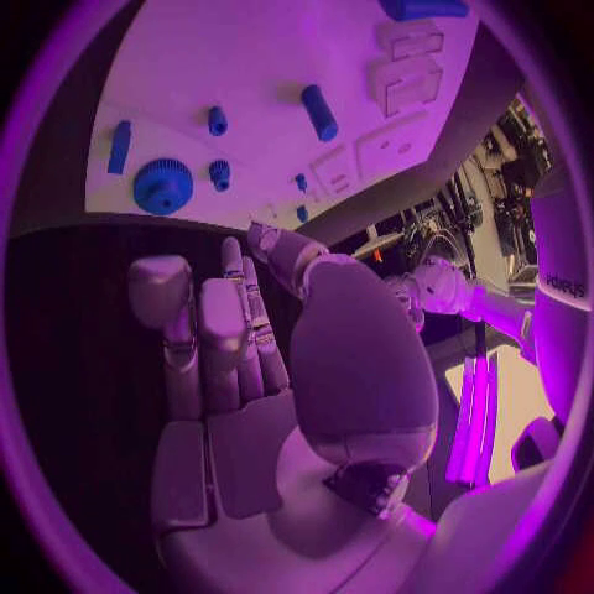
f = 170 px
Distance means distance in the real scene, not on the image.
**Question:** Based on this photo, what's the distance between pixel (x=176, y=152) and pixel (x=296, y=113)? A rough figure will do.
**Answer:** 4 inches.

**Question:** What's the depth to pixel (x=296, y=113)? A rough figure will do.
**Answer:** 4 inches.

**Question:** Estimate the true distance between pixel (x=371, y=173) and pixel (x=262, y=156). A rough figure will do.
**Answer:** 8 inches.

